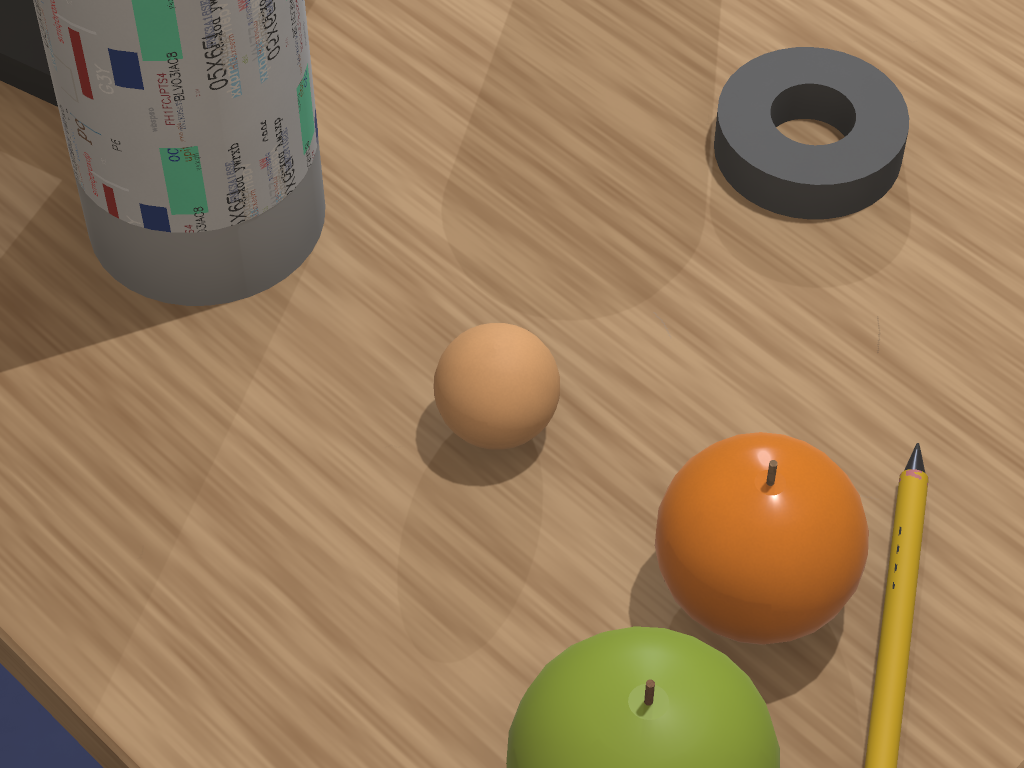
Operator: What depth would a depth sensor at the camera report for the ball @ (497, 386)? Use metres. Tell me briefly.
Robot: 0.720 m.
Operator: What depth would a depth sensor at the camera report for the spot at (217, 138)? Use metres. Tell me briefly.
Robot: 0.725 m.
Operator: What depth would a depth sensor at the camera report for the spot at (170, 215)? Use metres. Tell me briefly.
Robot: 0.751 m.
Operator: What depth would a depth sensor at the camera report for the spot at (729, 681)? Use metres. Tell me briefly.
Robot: 0.622 m.
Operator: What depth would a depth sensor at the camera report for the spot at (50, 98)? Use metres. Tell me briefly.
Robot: 0.849 m.
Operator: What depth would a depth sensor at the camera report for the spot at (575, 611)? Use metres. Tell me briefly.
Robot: 0.712 m.
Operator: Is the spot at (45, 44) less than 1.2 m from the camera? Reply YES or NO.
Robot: YES
